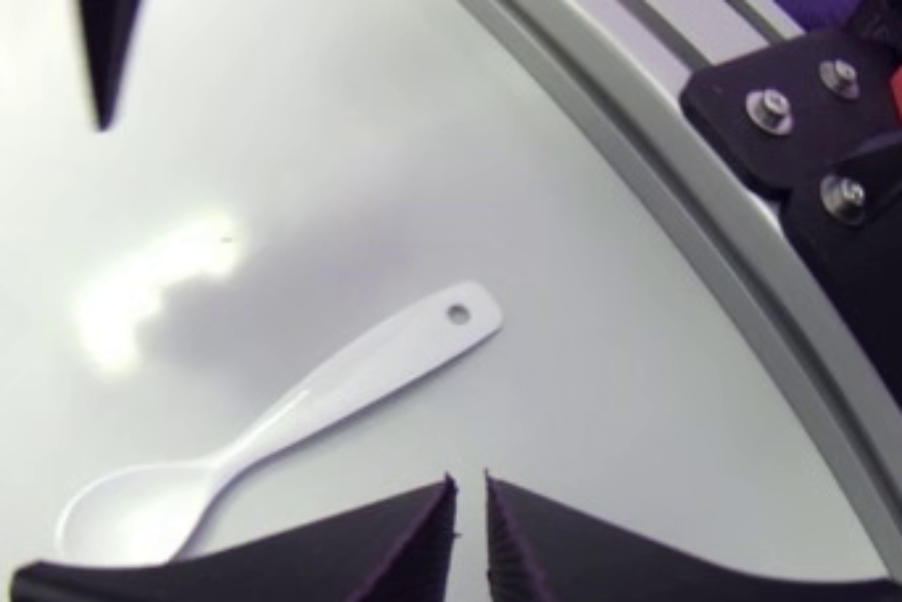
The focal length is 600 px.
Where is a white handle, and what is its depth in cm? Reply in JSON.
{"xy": [449, 323], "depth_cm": 15.7}
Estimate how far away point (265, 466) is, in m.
0.140
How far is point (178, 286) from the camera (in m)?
0.153
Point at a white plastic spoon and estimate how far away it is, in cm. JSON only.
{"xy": [133, 513], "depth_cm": 13.1}
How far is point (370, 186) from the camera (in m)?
0.169
